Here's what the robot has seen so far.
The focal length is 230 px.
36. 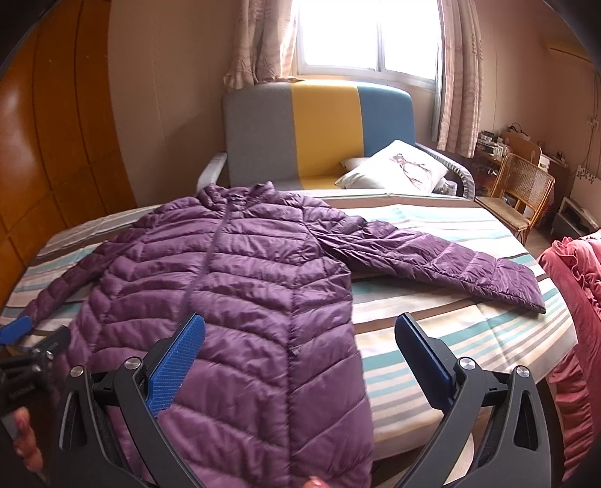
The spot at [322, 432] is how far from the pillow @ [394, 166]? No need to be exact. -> about 93 cm
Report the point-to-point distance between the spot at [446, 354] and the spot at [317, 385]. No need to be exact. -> about 15 cm
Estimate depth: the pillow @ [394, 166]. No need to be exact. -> about 85 cm
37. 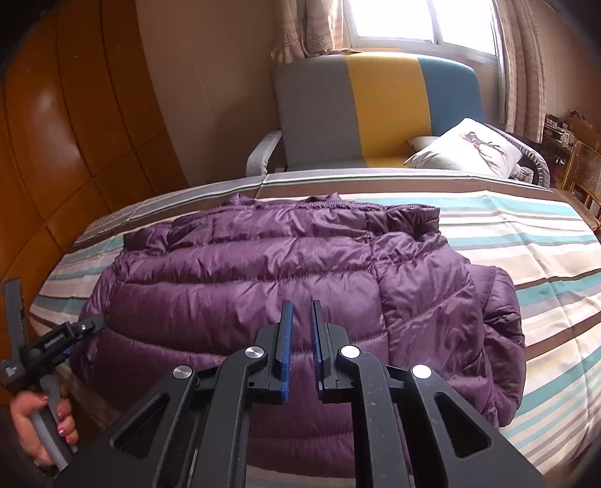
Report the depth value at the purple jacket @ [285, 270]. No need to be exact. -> about 18 cm
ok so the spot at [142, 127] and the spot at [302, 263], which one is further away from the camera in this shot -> the spot at [142, 127]
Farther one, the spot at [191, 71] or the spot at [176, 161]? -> the spot at [176, 161]
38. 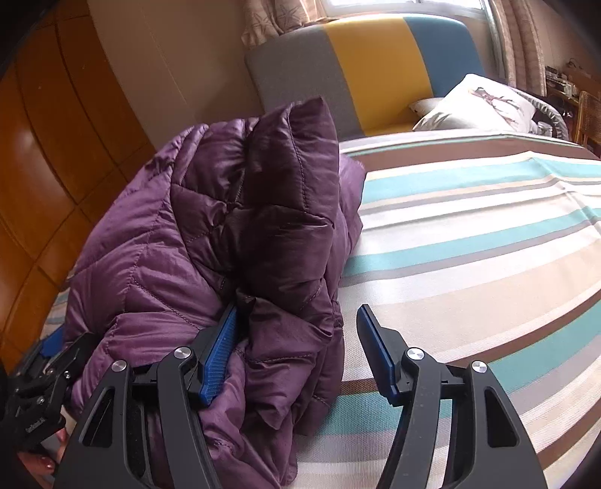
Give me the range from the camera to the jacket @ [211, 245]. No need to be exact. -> about 13 cm
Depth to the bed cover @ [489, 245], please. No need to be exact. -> about 14 cm
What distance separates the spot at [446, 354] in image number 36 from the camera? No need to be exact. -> about 7 cm
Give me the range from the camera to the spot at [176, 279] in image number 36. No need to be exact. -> about 30 cm
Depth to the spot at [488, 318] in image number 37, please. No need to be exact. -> about 14 cm
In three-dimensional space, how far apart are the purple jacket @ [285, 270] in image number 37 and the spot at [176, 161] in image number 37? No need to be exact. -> about 178 cm
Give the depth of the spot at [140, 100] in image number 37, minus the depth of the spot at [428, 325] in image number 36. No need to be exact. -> 75 cm
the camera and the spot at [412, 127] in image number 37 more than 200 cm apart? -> no
